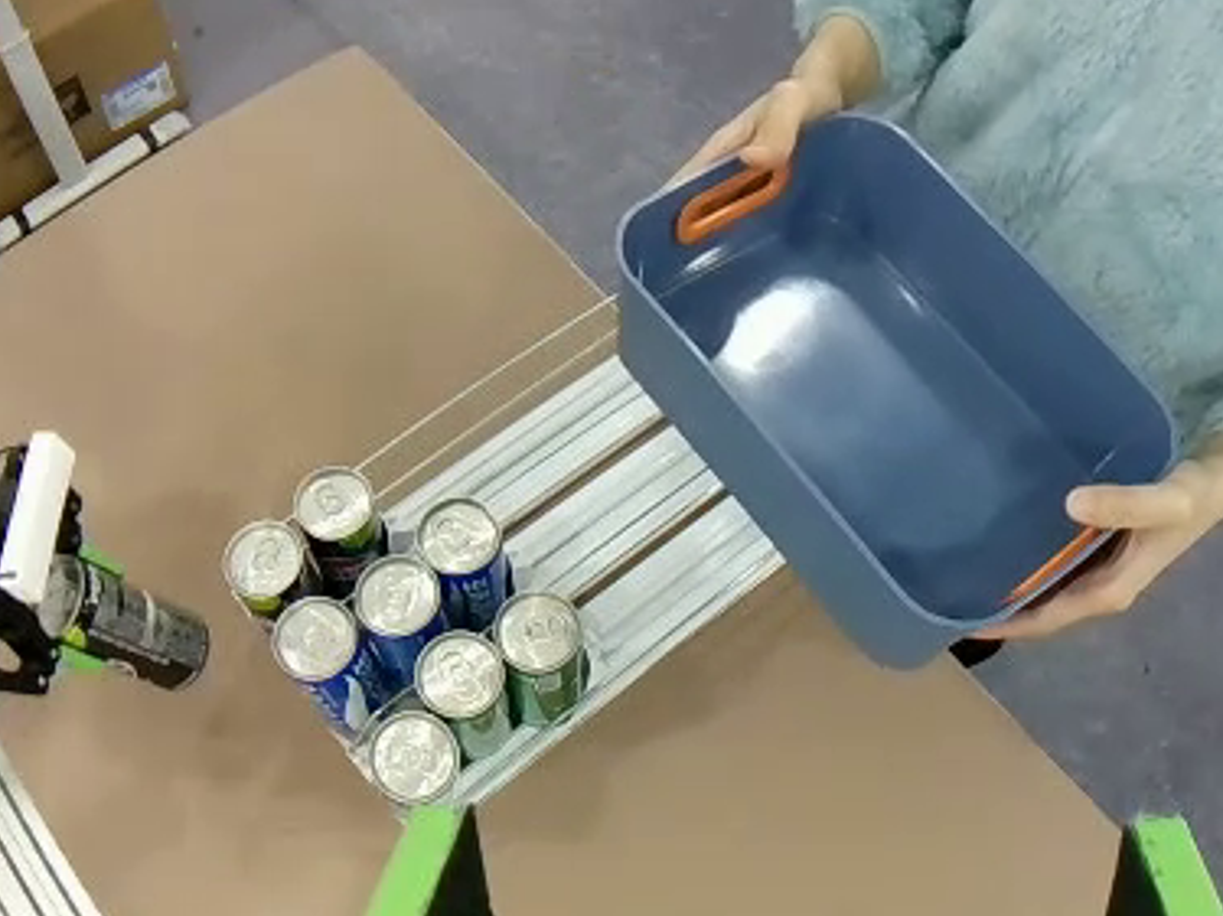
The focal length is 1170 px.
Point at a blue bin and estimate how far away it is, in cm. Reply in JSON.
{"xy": [862, 356], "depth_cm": 70.3}
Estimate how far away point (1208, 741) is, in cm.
182.4
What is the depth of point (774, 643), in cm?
83.7
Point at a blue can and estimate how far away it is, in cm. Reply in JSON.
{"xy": [399, 614], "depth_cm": 66.0}
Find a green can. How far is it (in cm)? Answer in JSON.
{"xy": [536, 630], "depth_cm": 67.1}
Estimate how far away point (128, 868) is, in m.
0.699
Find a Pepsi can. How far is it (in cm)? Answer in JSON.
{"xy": [317, 647], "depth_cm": 64.4}
